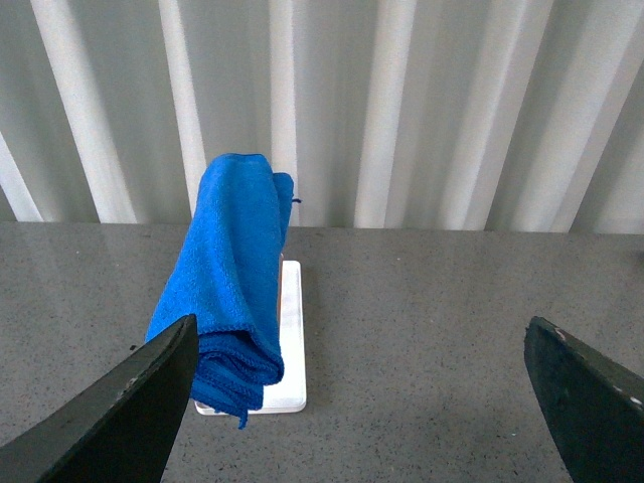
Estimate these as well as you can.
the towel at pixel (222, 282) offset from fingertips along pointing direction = 15 centimetres
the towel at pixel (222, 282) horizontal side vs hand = left
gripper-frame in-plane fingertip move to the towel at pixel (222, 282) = 8 centimetres to the left, 9 centimetres down
